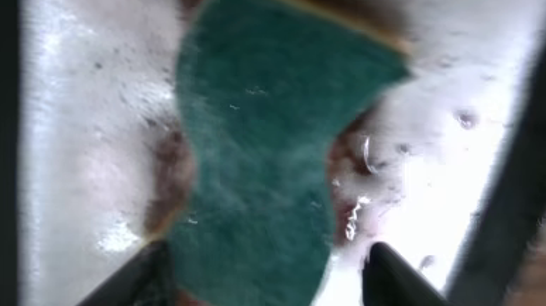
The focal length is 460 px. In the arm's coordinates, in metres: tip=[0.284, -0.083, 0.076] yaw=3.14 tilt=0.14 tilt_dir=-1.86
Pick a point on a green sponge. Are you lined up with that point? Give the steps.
Green sponge: at (285, 66)
Spot straight below the gripper: (259, 149)
Error right in the image ≈ 0.008 m
Error up in the image ≈ 0.028 m
Image right, in the arm's axes = (cos(yaw), sin(yaw)) = (cos(3.14), sin(3.14)) = (-1.000, 0.002)
Image up, in the arm's axes = (-sin(yaw), cos(yaw)) = (-0.002, -1.000)
Move = error right × image right + error up × image up = 0.008 × (-1.000, 0.002) + 0.028 × (-0.002, -1.000) = (-0.008, -0.028) m
Goal = tip + move = (0.284, -0.083) + (-0.008, -0.028) = (0.276, -0.111) m
Distance to move = √((-0.008)² + (-0.028)²) = 0.029 m
Lined up (within 0.02 m)? 0.029 ≥ 0.02, so no
